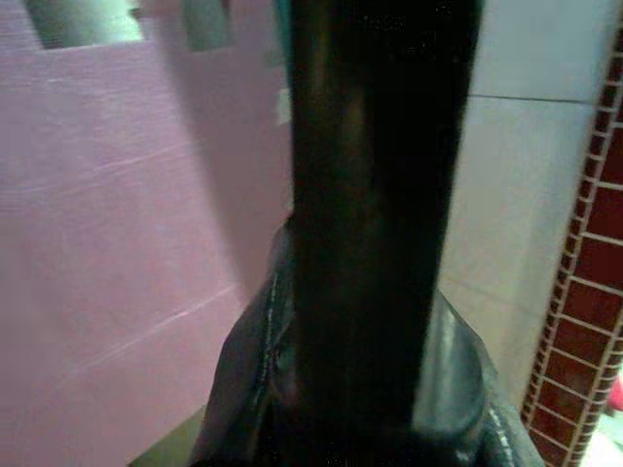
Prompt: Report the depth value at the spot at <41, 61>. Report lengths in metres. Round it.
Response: Approx. 0.27 metres

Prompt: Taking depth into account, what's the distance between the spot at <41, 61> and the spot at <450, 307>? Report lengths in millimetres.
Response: Approx. 322 millimetres

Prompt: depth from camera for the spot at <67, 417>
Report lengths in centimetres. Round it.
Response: Approx. 35 centimetres

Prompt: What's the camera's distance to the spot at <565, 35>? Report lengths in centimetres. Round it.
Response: Approx. 31 centimetres

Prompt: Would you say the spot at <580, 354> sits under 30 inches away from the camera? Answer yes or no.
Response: Yes

